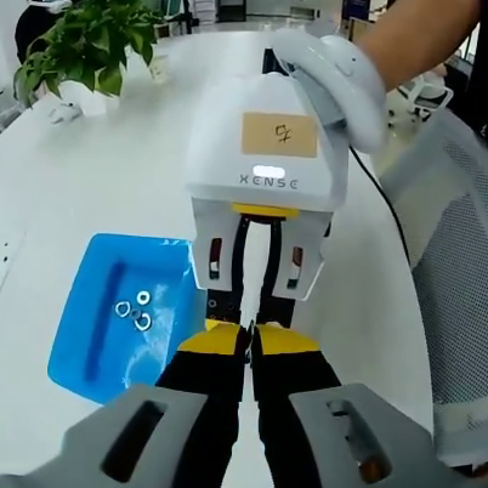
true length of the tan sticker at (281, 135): 2.5 cm
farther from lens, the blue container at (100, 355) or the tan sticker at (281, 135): The blue container
